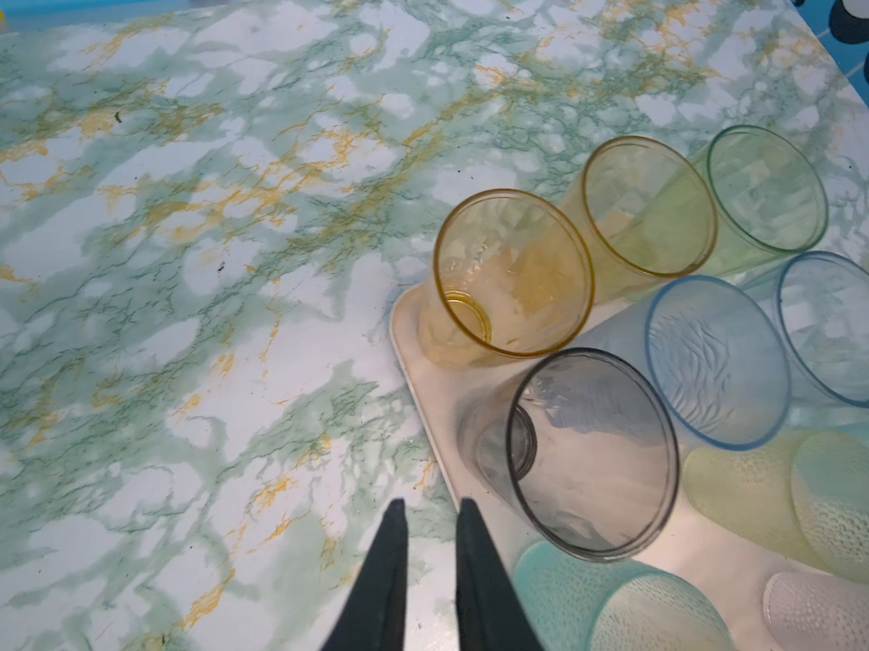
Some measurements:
Horizontal alignment with the tray at x=443, y=405 requires moving which way, left or right? Answer: Right, that's it.
Say the depth of the tray at x=443, y=405. Answer: 311 millimeters.
